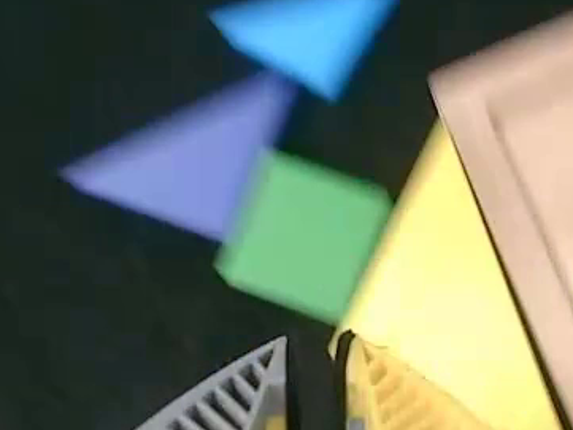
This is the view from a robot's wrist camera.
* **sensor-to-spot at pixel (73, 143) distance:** 20.3 cm
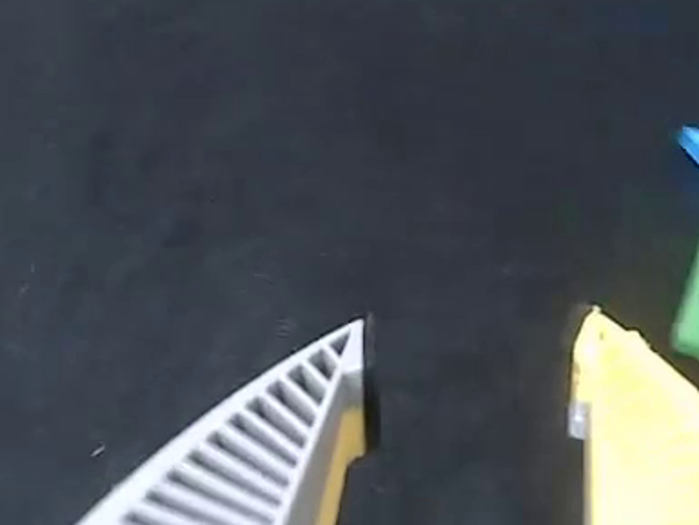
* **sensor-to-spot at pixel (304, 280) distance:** 23.0 cm
